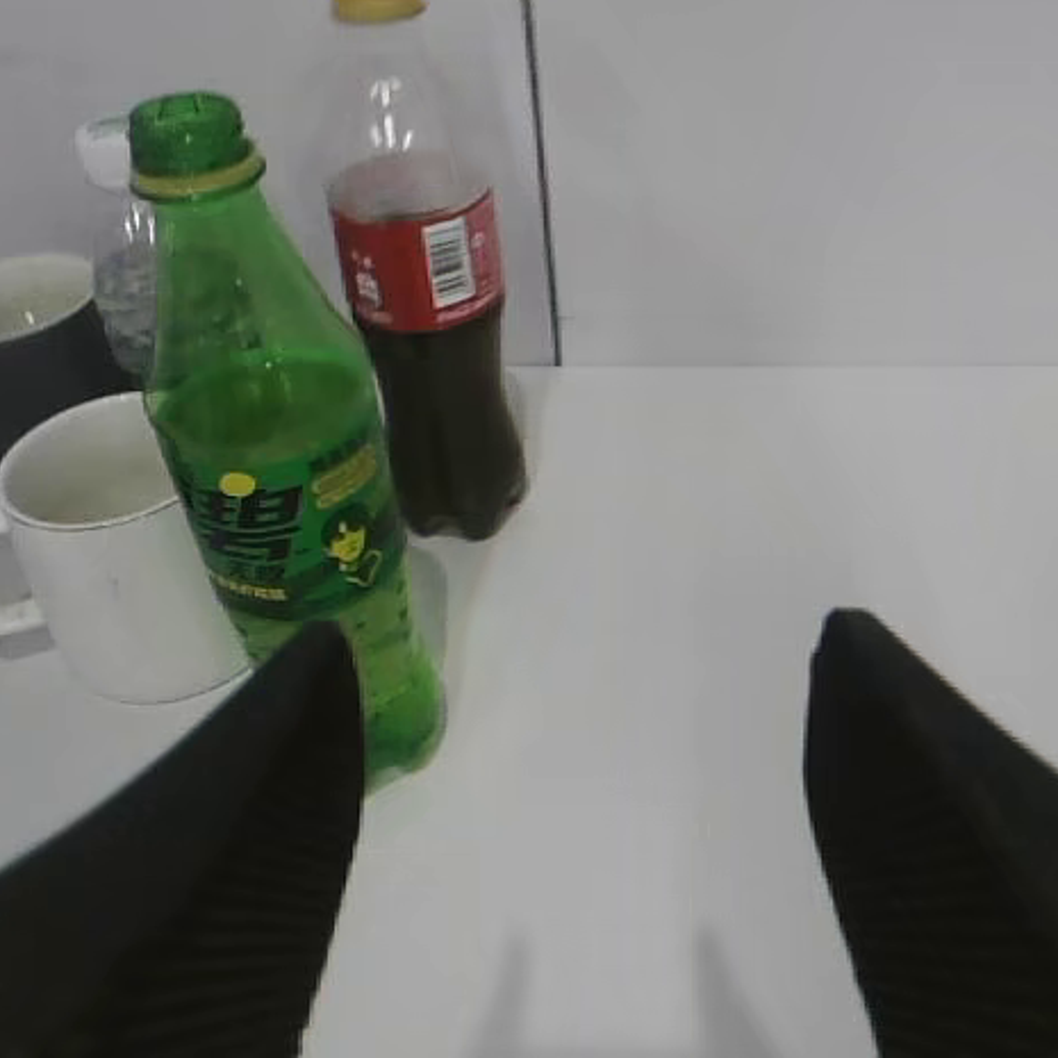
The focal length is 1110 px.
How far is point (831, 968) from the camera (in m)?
0.324
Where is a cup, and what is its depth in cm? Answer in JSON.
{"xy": [14, 346], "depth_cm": 50.2}
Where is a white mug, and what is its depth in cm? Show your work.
Position in the image: (110, 626)
Endpoints: (17, 442), (121, 699)
Size in the image = sqrt((121 - 17)^2 + (699 - 442)^2) = 277 px
Actual size: about 10.7 cm
Depth = focal length * actual size / size in the image = 1110 * 10.7 / 277 = 42.9 cm
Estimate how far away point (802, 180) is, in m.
0.533
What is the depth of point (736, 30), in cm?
49.1
